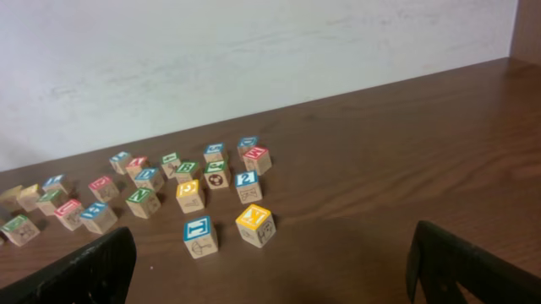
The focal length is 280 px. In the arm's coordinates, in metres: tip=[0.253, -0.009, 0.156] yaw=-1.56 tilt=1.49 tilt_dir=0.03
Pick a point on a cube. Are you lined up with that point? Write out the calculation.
Cube: pixel (256, 226)
Spot straight below the gripper: below the image
Offset right in the image ≈ -0.041 m
Offset up in the image ≈ 0.146 m
Image right, in the arm's axes = (cos(yaw), sin(yaw)) = (cos(-1.56), sin(-1.56)) = (0.011, -1.000)
Image up, in the arm's axes = (-sin(yaw), cos(yaw)) = (1.000, 0.011)
Move = offset right · image right + offset up · image up = -0.041 · (0.011, -1.000) + 0.146 · (1.000, 0.011) = (0.146, 0.043) m
Goal = tip + move = (0.253, -0.009) + (0.146, 0.043) = (0.399, 0.034) m
Length of the move = √(0.146² + 0.043²) = 0.152 m
Lined up (within 0.02 m)? 0.152 ≥ 0.02, so no
